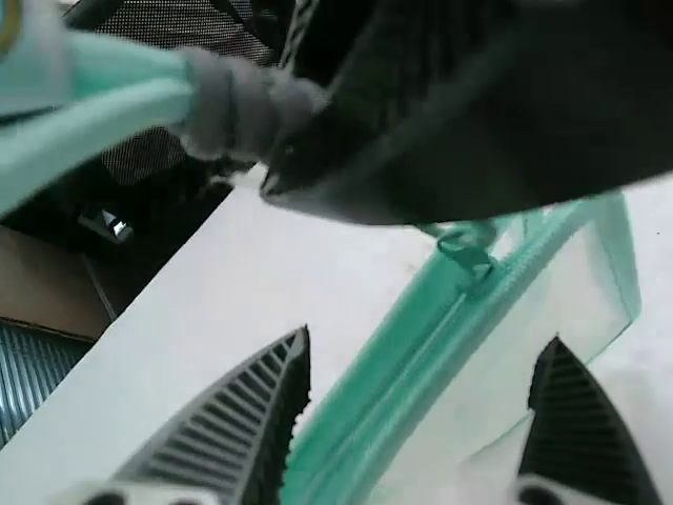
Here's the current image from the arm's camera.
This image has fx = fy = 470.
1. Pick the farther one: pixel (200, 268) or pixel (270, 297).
pixel (200, 268)
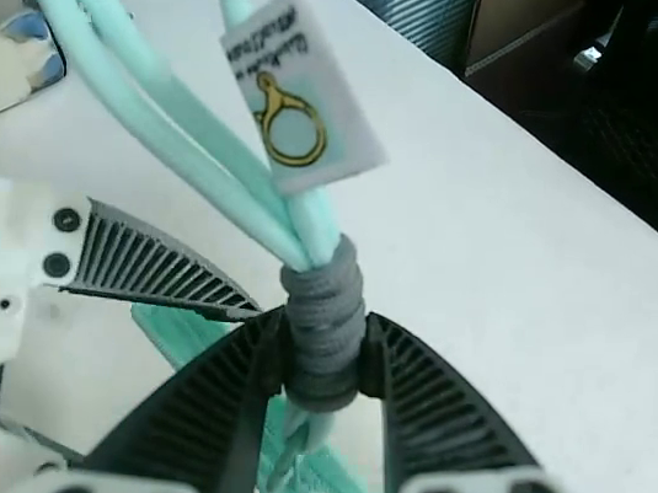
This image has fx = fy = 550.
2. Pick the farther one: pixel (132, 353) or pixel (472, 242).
pixel (472, 242)
